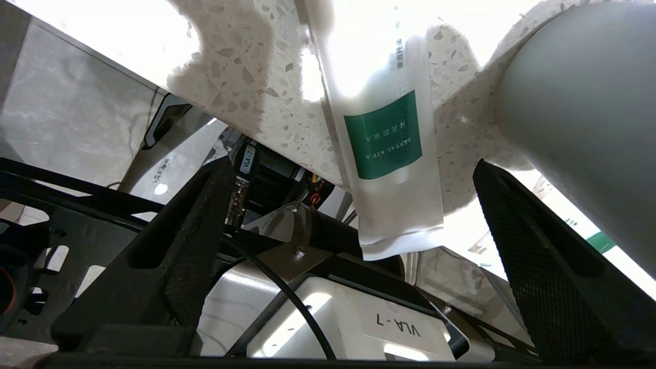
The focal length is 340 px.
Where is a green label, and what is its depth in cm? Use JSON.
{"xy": [383, 129], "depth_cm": 11.8}
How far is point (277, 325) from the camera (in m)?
0.311
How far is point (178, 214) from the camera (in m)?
0.090
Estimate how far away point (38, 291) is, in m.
0.242
